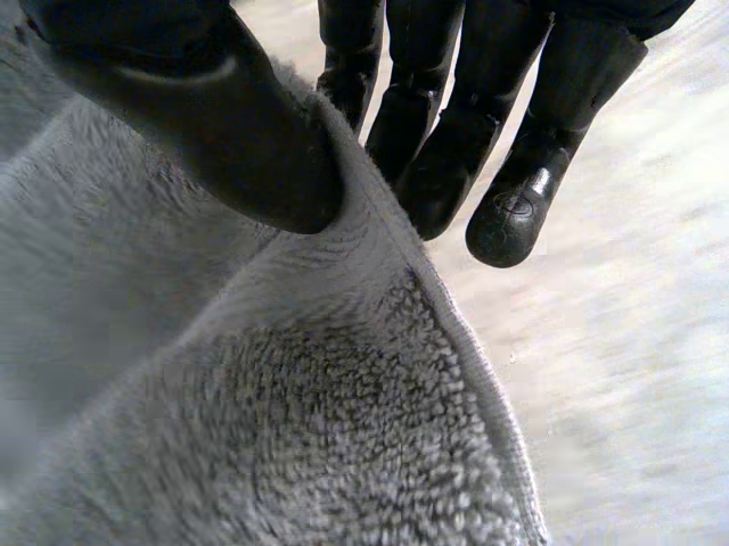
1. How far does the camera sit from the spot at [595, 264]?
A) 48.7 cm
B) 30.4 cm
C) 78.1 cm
A)
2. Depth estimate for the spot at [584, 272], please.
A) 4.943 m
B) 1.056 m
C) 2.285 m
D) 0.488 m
D)
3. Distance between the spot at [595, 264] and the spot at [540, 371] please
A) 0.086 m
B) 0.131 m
B)
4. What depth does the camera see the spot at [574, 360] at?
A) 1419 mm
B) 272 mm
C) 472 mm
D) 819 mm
C)
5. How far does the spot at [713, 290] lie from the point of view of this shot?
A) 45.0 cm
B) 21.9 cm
A)
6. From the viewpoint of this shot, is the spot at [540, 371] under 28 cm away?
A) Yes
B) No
B)
